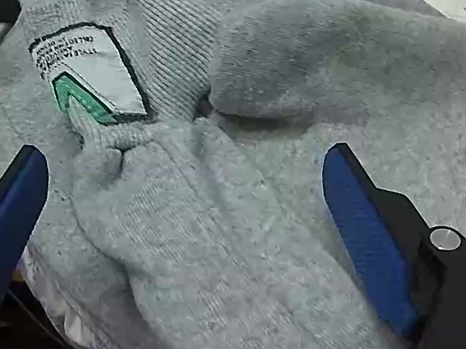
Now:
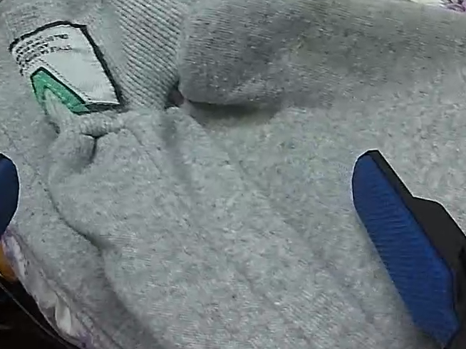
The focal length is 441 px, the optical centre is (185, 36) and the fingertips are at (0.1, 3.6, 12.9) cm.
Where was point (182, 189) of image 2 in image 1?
[217, 212]
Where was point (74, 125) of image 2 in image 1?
[101, 137]
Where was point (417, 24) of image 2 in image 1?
[457, 44]
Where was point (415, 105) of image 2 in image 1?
[453, 127]
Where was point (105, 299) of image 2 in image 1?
[124, 317]
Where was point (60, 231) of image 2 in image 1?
[77, 243]
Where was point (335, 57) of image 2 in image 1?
[374, 73]
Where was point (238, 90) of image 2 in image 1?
[272, 103]
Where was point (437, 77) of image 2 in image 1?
out of view
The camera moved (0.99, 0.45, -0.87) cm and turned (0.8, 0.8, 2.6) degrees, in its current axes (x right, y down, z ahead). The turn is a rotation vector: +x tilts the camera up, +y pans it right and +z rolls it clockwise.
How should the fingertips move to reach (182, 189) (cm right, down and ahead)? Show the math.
Match in image 1: (217, 212)
Lens distortion: too large to triangulate
Depth by eye: about 11.5 cm
Right of the camera: about -0.1 cm
Down from the camera: about 4.2 cm
Offset = (right, down, depth) - fingertips = (-0.1, 4.2, 11.5) - (0.1, 3.6, 12.9) = (-0.2, 0.6, -1.4) cm
Between the fingers? yes
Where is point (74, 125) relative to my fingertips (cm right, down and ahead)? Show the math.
Match in image 1: (101, 137)
Lens distortion: small
With the camera's turn undone = (101, 137) rotated by (-0.8, -0.8, -2.6) degrees = (99, 148)
Parallax in x = 99 - 74 = 25 px
Pixels from centre = 99 - 185 = -86 px
Depth = (focal length * move right - pixels from centre * move ahead) / parallax = (441 * 0.99 - (-86) * (-0.87)) / 25 = (436.59 - 74.82) / 25 = 361.77 / 25 = 14.5 cm
Right of the camera: about -3.8 cm
Down from the camera: about 3.1 cm
Offset = (right, down, depth) - fingertips = (-3.8, 3.1, 14.5) - (0.1, 3.6, 12.9) = (-3.9, -0.5, 1.6) cm
Between the fingers? no
